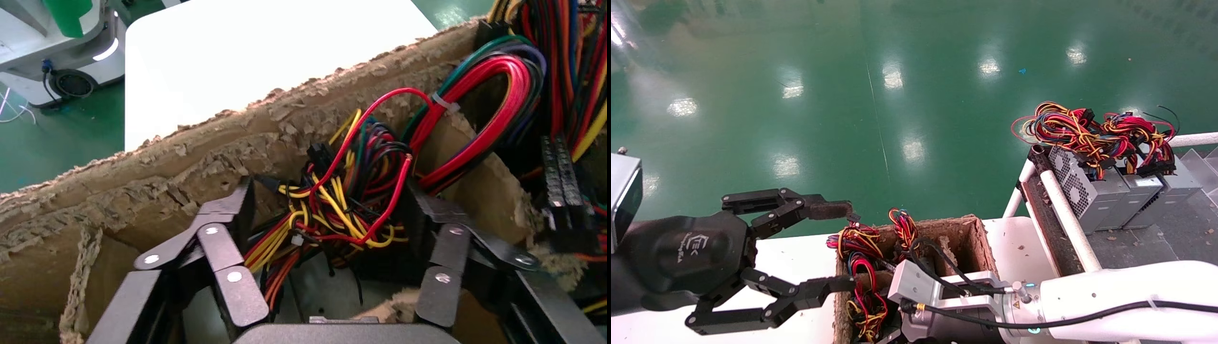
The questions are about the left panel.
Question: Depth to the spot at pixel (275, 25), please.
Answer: The spot at pixel (275, 25) has a depth from the camera of 63.9 centimetres.

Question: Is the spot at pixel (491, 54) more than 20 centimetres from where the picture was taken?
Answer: No

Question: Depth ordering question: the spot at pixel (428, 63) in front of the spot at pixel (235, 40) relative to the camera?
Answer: Yes

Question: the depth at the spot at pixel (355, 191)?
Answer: The spot at pixel (355, 191) has a depth from the camera of 17.1 centimetres.

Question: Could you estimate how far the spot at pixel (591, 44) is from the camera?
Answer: From the lens, the spot at pixel (591, 44) is about 13.9 centimetres away.

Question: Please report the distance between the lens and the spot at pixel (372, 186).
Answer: In this image, the depth of the spot at pixel (372, 186) is roughly 17.6 centimetres.

